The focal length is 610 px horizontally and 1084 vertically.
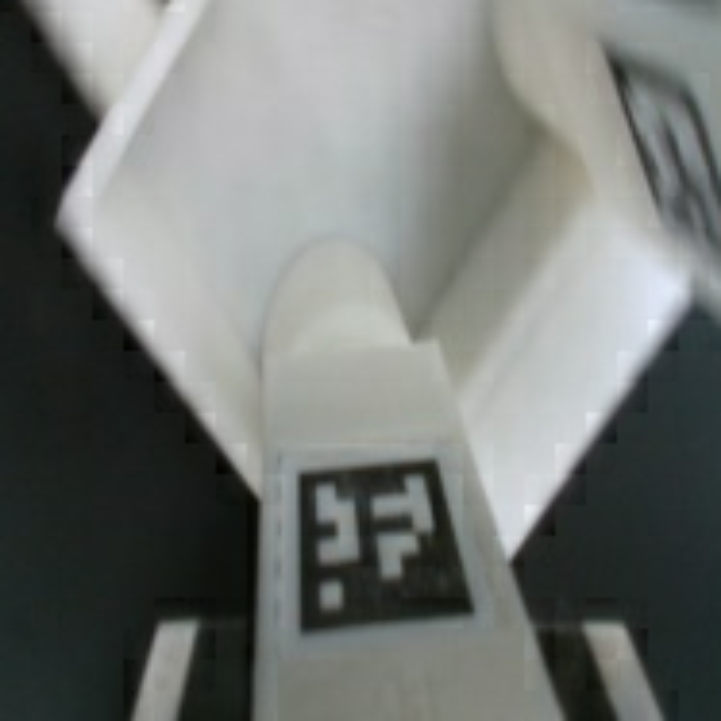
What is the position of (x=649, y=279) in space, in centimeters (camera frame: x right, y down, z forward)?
(5.7, -0.9, 12.2)

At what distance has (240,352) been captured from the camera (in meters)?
0.138

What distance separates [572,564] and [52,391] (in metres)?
0.136

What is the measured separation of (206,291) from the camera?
0.446ft

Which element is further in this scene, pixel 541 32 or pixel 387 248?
pixel 387 248

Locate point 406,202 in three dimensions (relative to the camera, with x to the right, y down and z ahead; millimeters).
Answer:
(11, -20, 140)

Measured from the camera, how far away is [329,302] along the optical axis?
12.1cm

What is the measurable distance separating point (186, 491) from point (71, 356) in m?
0.031

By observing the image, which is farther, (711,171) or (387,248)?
(387,248)

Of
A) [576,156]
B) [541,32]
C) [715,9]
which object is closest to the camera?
[715,9]

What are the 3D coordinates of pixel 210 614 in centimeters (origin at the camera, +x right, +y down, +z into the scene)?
(-3.8, 3.6, 15.5)

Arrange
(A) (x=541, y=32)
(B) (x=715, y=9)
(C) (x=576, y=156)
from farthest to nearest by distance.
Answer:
(C) (x=576, y=156) → (A) (x=541, y=32) → (B) (x=715, y=9)

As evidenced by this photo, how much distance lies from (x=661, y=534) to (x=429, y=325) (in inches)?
3.15

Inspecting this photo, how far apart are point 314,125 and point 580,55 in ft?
0.184

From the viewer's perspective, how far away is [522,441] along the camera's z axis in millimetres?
127

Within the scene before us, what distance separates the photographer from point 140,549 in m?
0.148

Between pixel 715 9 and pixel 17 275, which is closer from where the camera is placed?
pixel 715 9

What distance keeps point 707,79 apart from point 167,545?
4.91 inches

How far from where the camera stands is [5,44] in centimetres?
11.9

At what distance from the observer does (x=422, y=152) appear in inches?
5.43

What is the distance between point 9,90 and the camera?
0.396 ft

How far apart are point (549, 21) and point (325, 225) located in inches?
2.11

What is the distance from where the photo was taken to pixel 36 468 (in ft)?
0.456
